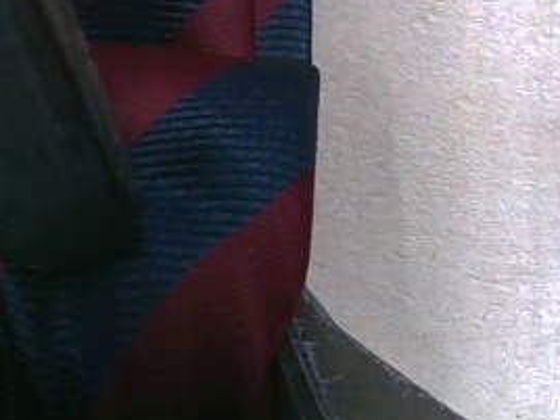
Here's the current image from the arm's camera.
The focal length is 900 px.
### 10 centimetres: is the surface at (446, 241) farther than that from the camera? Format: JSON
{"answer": true}

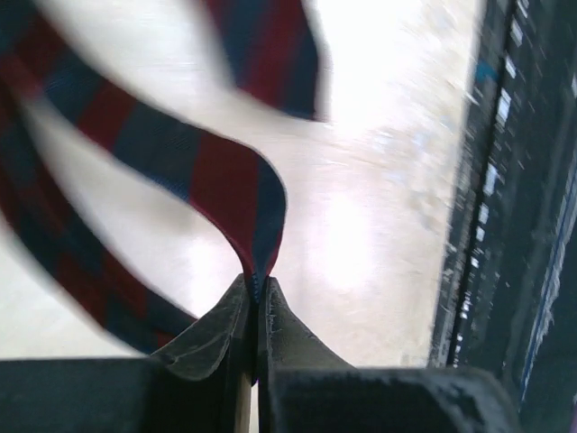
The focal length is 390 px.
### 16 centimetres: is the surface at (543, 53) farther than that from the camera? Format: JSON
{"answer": true}

